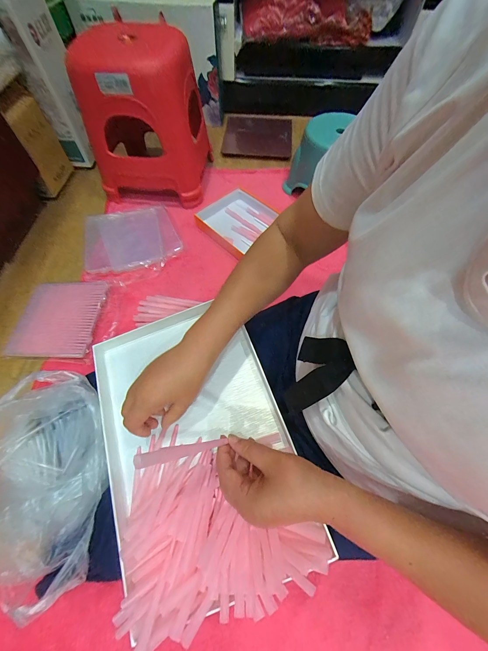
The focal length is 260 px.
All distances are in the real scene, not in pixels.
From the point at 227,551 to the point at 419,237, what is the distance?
1.202 feet

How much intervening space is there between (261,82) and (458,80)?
1.155 meters

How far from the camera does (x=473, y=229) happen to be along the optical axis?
16.1 centimetres

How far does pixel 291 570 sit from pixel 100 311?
61.2 cm

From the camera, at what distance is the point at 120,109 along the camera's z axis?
624mm

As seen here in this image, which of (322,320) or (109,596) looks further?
(109,596)

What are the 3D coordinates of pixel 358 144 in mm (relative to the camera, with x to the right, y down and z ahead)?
(106, -168, 242)

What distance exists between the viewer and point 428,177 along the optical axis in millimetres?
183

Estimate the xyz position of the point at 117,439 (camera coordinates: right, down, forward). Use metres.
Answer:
(-0.197, 0.177, 0.407)

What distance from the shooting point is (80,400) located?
0.434m

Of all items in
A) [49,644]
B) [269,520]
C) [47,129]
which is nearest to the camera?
[269,520]

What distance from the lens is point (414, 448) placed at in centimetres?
19.5

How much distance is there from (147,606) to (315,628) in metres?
0.295

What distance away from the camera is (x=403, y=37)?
37.67 inches

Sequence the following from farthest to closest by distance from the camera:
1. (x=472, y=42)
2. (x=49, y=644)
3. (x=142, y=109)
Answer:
(x=142, y=109) → (x=49, y=644) → (x=472, y=42)

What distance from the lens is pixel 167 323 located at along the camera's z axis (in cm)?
46.2

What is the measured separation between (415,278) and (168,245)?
675mm

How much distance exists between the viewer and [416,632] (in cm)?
40.6

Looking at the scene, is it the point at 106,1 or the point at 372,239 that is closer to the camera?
the point at 372,239

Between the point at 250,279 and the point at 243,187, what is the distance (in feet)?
2.264

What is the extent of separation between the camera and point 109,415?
41.5cm

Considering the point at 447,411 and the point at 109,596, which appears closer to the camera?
the point at 447,411

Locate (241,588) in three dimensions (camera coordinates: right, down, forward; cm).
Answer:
(-0.3, 28.3, 28.2)
